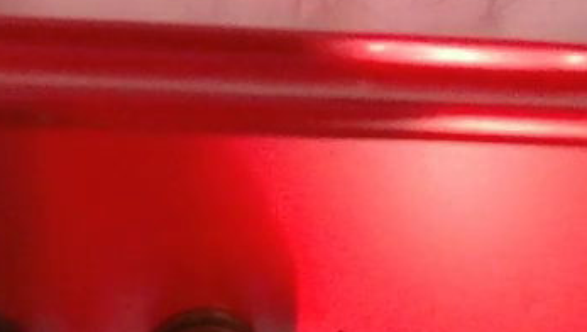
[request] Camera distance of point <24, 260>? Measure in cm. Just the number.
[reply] 9.7
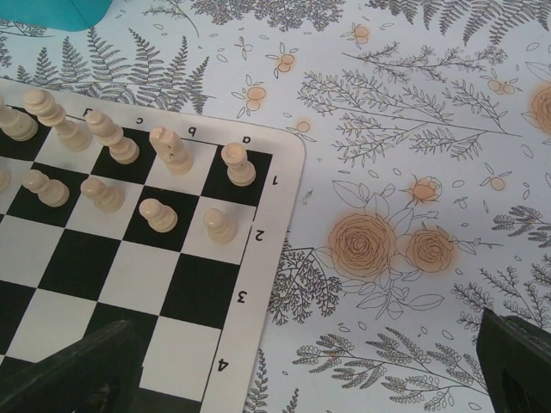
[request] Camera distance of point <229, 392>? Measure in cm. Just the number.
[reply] 19.5
